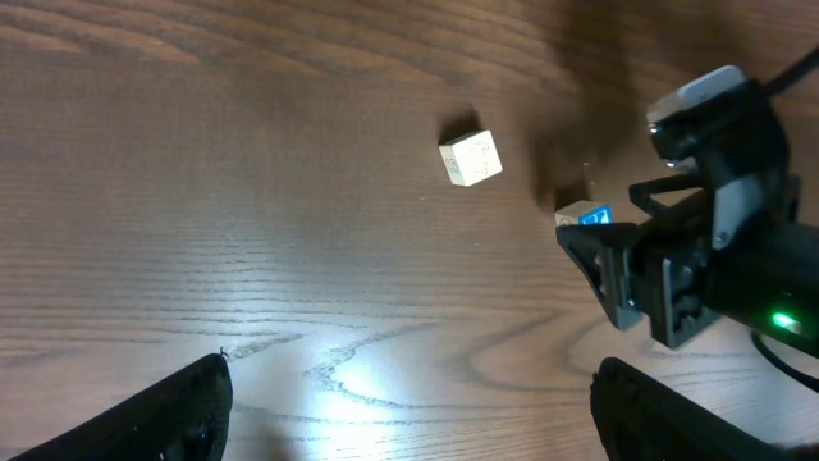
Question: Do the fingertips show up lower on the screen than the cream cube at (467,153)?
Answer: Yes.

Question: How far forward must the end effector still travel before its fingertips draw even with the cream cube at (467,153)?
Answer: Along where the gripper points, the separation between its tips and the cream cube at (467,153) is 8.1 inches.

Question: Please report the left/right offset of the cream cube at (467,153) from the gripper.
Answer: The lateral shift required before the jaws line up with the cream cube at (467,153) is 1.5 inches to the right.

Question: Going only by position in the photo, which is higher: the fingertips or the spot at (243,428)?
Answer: The fingertips are higher in the photo.

